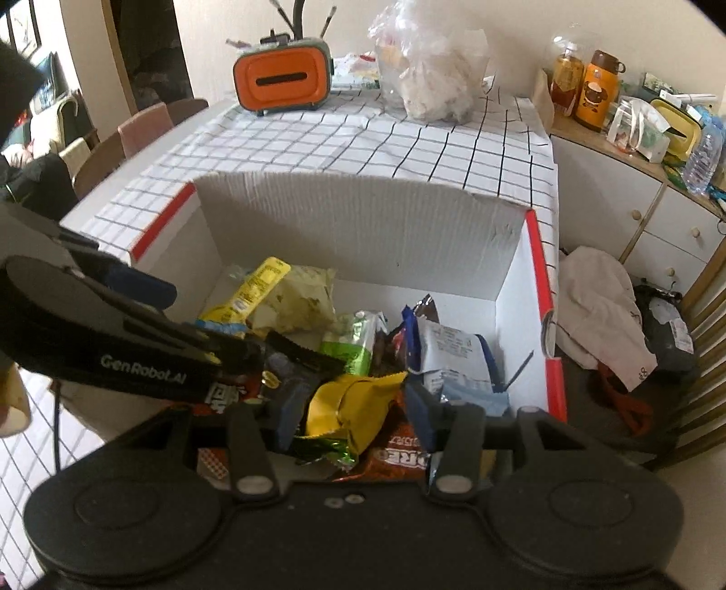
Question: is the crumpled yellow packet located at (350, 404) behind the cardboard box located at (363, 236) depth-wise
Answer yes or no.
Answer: No.

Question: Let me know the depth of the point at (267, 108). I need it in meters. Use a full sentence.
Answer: The point at (267, 108) is at a depth of 0.586 meters.

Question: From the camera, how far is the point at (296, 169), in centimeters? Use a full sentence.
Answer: Seen from the camera, the point at (296, 169) lies at a depth of 45.2 centimeters.

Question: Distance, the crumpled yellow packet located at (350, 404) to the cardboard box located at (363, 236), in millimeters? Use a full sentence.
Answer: Taking depth into account, the crumpled yellow packet located at (350, 404) and the cardboard box located at (363, 236) are 147 millimeters apart.

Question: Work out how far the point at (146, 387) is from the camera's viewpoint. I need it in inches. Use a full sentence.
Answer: The estimated depth of the point at (146, 387) from the camera is 3.9 inches.

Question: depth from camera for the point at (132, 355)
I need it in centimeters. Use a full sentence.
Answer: Looking through the camera, the point at (132, 355) is about 9.0 centimeters away.

